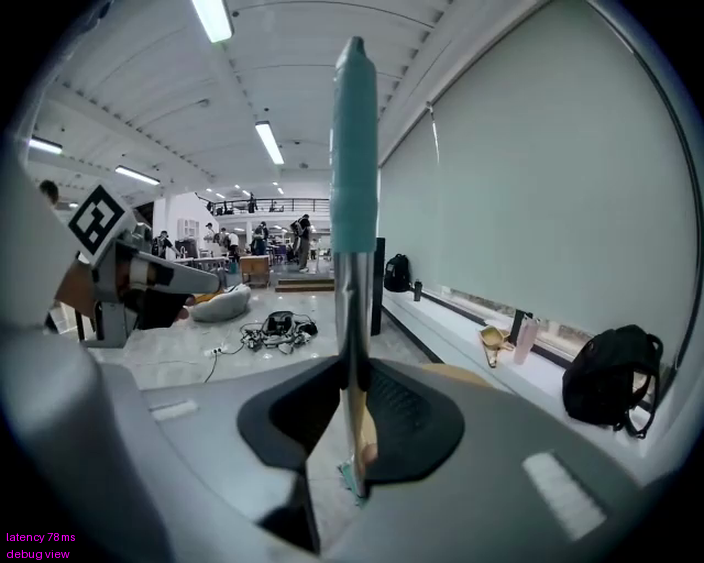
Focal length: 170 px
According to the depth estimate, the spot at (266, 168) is 322 centimetres from the camera.
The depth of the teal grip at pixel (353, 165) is 8 centimetres.
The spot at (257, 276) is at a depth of 369 centimetres.
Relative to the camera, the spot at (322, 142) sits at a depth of 244 centimetres.
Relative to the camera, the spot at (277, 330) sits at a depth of 156 centimetres.
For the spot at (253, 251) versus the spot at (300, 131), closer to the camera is the spot at (300, 131).
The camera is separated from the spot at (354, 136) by 7 centimetres.
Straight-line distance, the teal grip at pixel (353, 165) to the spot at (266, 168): 453 centimetres.
